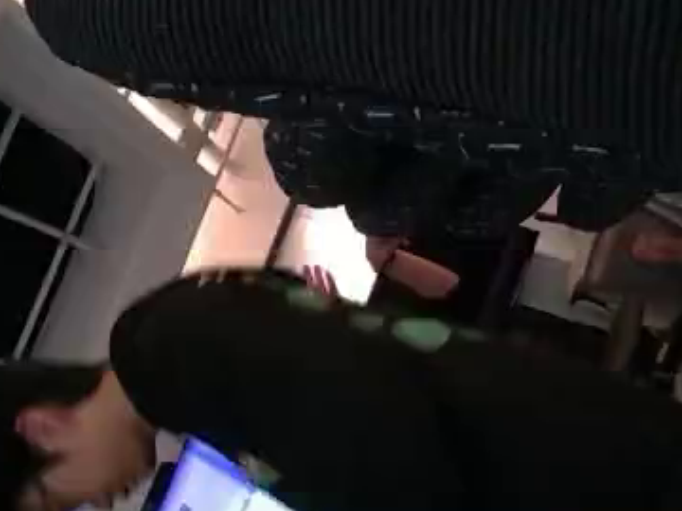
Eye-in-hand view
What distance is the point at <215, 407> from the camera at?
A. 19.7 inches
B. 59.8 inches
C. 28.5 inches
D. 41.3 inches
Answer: C
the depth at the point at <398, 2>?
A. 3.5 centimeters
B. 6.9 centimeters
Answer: B
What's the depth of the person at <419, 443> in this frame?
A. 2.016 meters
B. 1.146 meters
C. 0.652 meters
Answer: C
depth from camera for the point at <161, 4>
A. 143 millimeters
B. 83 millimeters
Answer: B
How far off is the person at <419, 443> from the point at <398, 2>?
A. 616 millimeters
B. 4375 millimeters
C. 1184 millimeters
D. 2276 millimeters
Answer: A
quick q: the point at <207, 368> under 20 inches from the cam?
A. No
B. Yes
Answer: A
